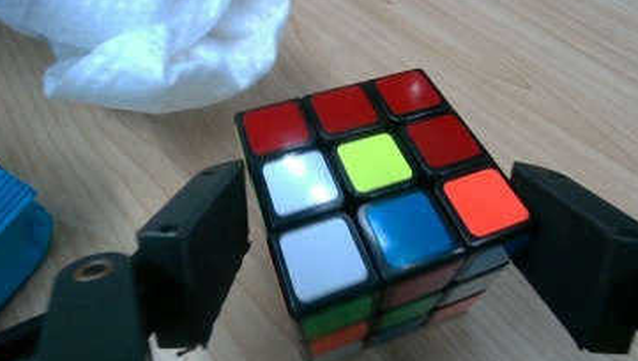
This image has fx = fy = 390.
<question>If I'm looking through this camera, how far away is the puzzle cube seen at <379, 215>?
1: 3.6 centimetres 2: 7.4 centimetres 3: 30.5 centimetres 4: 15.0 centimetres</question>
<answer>2</answer>
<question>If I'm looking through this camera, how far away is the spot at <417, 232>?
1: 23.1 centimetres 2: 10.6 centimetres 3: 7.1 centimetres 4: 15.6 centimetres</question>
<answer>3</answer>
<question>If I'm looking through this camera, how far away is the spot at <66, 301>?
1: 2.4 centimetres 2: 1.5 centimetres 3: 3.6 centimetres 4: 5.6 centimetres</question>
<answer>4</answer>
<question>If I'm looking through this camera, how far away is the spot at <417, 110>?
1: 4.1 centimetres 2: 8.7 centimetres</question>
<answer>2</answer>
